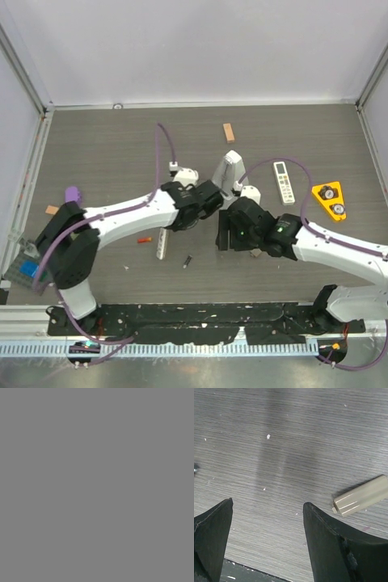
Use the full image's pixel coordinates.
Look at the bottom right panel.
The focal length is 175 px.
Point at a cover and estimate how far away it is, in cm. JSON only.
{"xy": [363, 495], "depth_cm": 18.3}
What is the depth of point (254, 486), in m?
0.218
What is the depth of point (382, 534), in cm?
19.5
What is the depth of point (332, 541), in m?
0.081
